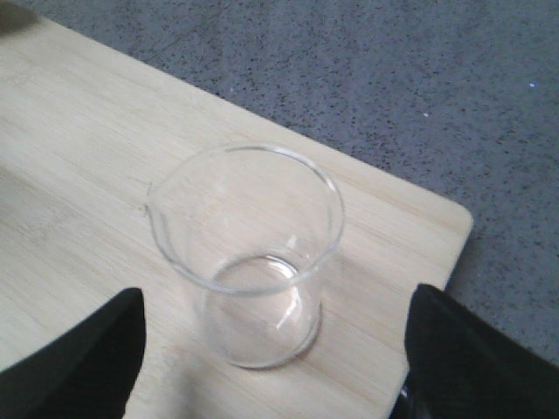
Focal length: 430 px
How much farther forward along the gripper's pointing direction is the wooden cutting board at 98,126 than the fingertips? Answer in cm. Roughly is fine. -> around 12 centimeters
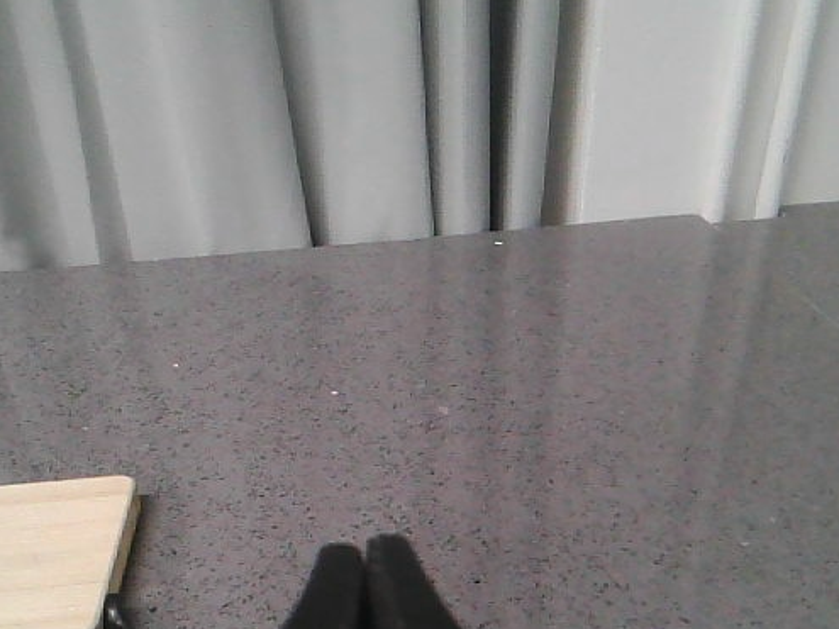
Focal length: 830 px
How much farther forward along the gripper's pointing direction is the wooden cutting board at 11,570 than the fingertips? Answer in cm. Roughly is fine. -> around 23 centimeters
